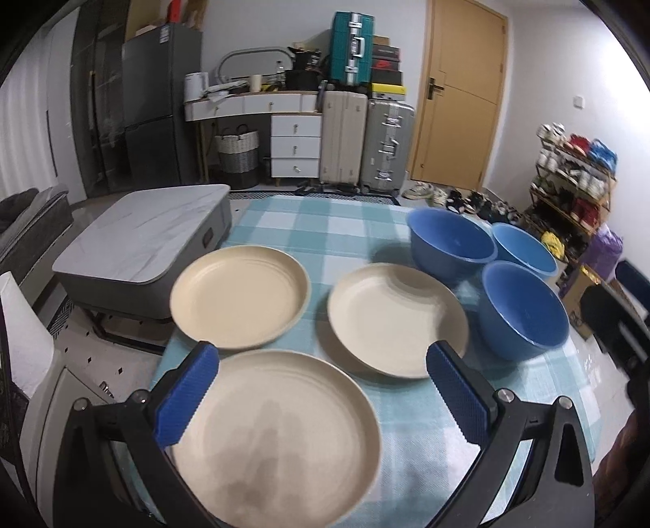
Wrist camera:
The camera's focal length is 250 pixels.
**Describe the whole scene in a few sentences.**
A robot gripper is held over a table covered with a checked cloth, where plates and bowls are set out. Behind it is a living space with a low marble-topped table, a white desk with drawers, and stacked suitcases. A closed door and a full shoe rack are at the back right.

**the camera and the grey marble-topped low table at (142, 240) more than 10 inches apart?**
Yes

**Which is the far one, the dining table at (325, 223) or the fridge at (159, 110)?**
The fridge

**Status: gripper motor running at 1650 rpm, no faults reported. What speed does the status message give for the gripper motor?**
The gripper motor is running at 1650 rpm.

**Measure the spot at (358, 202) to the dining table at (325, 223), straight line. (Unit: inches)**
5.9 inches

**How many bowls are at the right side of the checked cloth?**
There are three bowls.

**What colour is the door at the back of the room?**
The door is light brown.

